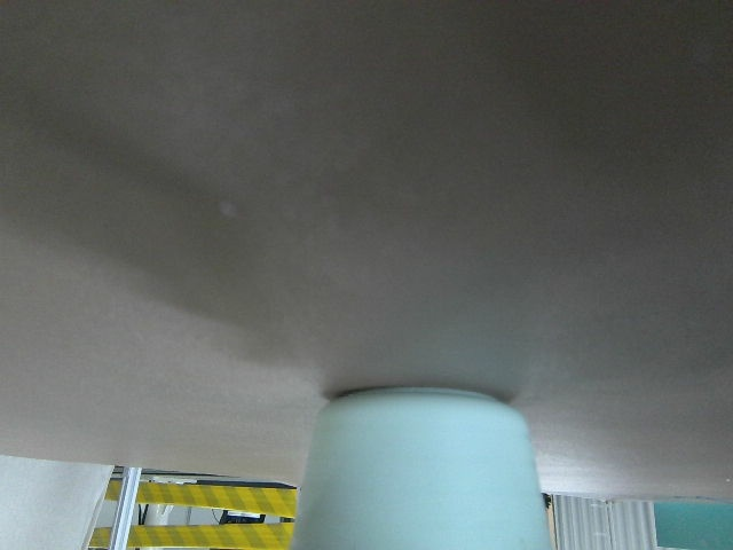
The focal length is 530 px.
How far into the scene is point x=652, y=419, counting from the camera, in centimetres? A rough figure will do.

Point x=652, y=419 appears at a camera distance of 16 cm.

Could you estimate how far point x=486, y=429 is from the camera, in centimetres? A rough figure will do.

Point x=486, y=429 lies at roughly 12 cm from the camera.

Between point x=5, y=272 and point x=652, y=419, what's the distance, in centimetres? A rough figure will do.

Measured in 3D, the distance from point x=5, y=272 to point x=652, y=419 is 17 cm.

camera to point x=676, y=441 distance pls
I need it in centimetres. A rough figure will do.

Seen from the camera, point x=676, y=441 lies at a depth of 20 cm.

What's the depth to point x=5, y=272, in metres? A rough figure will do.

The distance from the camera to point x=5, y=272 is 0.07 m.

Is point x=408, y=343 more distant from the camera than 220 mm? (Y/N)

N

